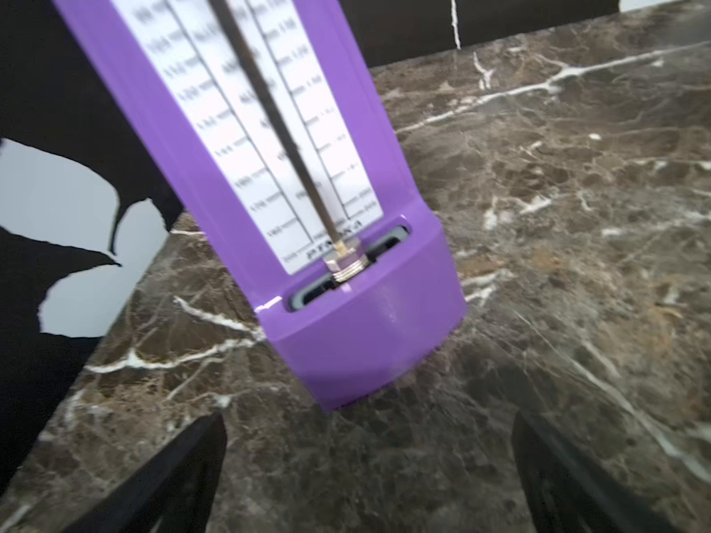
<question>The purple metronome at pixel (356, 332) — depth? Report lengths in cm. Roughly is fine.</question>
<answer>12 cm</answer>
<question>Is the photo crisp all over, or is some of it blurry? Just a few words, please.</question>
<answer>Somewhat blurry, especially the edges.</answer>
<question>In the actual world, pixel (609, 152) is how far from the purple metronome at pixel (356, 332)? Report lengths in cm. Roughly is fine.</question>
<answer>20 cm</answer>
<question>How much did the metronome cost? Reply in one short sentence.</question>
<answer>I can't tell its price from the photo.</answer>
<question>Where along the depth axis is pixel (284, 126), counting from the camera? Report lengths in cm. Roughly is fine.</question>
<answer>8 cm</answer>
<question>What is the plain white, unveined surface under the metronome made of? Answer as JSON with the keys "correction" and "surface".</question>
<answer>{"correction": "The surface isn't plain white; it is dark brown-grey with pale veins.", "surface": "looks like marble or a marble-patterned material"}</answer>
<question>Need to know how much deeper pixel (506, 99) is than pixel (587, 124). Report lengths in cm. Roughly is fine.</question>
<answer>4 cm</answer>
